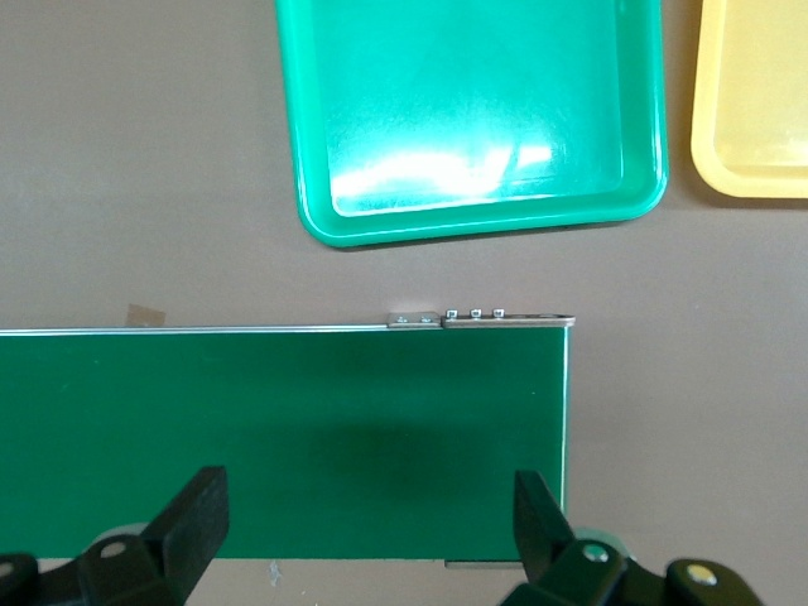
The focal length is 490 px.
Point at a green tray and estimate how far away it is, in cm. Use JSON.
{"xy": [447, 116], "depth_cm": 35.0}
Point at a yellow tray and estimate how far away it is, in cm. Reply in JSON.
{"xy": [750, 112], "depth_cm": 34.0}
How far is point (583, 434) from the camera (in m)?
0.37
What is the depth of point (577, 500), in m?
0.38
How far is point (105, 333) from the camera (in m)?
0.30
